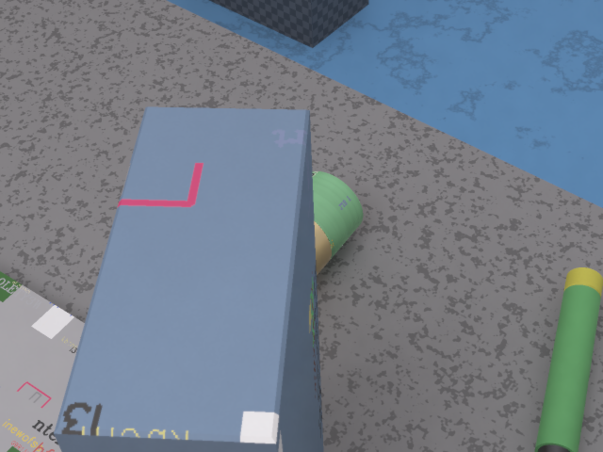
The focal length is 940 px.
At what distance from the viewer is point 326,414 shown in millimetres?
367

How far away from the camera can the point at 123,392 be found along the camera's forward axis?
0.167 m

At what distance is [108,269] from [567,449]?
214 mm

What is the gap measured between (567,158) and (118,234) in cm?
136.3

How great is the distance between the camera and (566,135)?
4.956ft

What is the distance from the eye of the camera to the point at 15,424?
0.355 meters

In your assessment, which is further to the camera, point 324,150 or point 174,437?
point 324,150

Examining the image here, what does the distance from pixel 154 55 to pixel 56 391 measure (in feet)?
0.747

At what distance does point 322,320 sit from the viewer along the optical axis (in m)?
0.398

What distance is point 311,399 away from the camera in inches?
10.04

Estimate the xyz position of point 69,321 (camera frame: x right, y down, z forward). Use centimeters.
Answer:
(-9.5, 3.9, 38.7)

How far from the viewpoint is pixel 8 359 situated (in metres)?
0.375

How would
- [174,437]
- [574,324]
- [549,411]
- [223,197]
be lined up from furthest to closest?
[574,324] > [549,411] > [223,197] > [174,437]

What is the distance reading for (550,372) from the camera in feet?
1.194

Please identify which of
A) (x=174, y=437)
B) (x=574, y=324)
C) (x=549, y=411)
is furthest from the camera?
(x=574, y=324)

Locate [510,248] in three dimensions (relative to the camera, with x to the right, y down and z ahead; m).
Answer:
(0.093, 0.010, 0.421)

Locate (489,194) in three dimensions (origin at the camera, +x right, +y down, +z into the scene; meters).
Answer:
(0.088, -0.015, 0.444)

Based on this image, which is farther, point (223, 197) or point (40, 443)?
point (40, 443)

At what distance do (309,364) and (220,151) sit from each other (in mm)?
66

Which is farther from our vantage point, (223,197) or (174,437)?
(223,197)

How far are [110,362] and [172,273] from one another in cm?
2.3

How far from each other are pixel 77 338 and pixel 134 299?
0.210 metres

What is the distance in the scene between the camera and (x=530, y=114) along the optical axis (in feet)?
5.078
